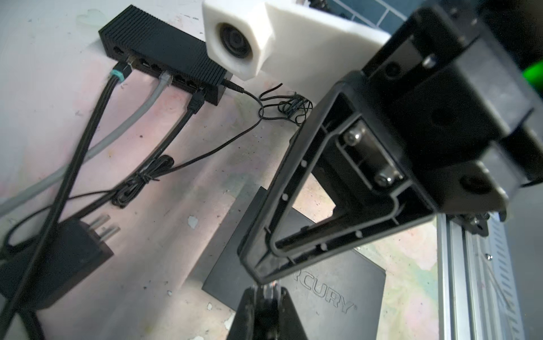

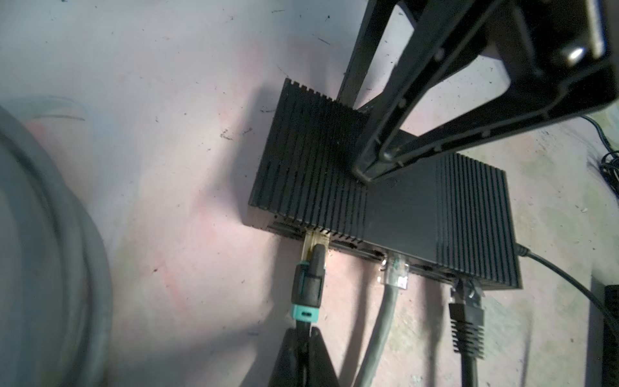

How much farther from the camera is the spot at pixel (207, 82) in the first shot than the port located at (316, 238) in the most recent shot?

5.1 inches

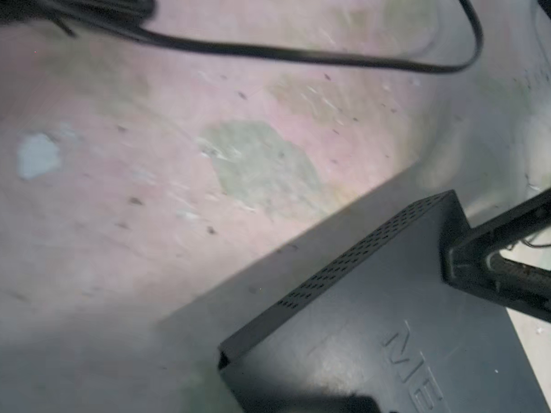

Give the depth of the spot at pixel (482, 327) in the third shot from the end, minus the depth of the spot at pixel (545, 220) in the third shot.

6.5 inches

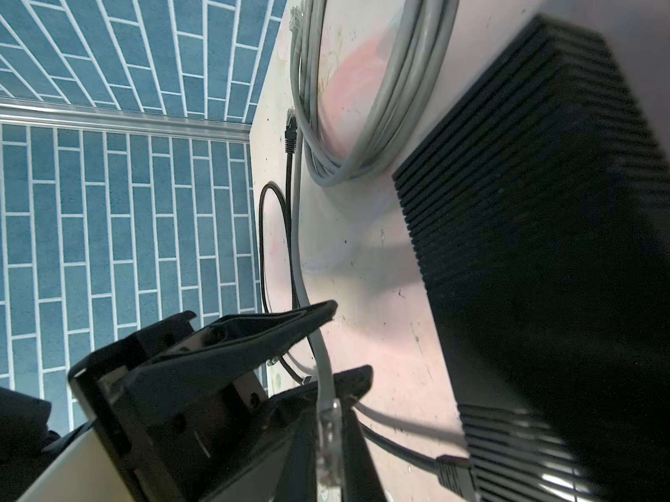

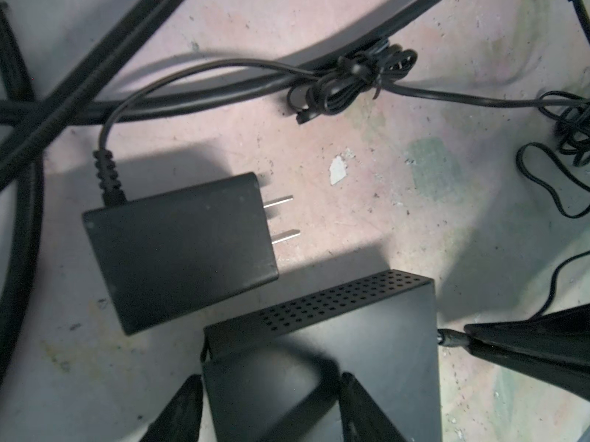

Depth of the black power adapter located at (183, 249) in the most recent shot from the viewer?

2.8 inches

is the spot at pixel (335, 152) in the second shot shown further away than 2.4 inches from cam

yes

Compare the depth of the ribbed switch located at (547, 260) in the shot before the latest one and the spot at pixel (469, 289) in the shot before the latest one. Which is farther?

the spot at pixel (469, 289) in the shot before the latest one

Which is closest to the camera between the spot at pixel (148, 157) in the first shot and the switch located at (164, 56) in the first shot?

the spot at pixel (148, 157) in the first shot

